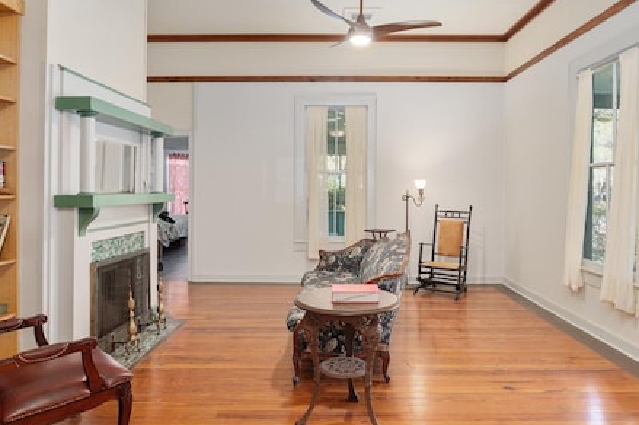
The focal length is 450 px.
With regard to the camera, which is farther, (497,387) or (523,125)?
(523,125)

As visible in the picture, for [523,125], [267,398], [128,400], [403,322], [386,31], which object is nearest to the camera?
[128,400]

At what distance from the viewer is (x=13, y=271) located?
307 cm

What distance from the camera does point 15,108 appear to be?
9.88 ft

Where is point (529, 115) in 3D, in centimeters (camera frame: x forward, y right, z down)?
(545, 260, -121)

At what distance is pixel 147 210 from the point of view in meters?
4.47

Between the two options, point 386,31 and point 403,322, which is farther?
point 403,322

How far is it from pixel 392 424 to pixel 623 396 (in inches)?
63.3

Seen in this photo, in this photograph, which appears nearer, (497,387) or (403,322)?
(497,387)

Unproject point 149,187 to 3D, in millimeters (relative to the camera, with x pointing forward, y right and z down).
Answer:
(4436, -1657, -257)

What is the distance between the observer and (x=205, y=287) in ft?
20.4

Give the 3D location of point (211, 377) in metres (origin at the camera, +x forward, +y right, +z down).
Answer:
(3.34, -0.77, 1.18)

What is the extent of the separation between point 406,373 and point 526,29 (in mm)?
4527

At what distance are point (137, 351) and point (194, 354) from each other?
0.46 meters

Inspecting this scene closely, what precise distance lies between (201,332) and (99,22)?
9.38ft

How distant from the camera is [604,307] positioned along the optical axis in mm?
3929

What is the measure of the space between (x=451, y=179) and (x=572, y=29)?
254 cm

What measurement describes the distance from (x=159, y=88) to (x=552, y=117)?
5147 millimetres

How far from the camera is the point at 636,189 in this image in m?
3.43

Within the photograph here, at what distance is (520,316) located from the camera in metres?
4.83

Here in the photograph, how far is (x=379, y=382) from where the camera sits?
3.27m

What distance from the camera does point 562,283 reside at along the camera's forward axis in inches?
182

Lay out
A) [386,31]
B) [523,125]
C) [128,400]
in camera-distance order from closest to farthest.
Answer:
[128,400] → [386,31] → [523,125]
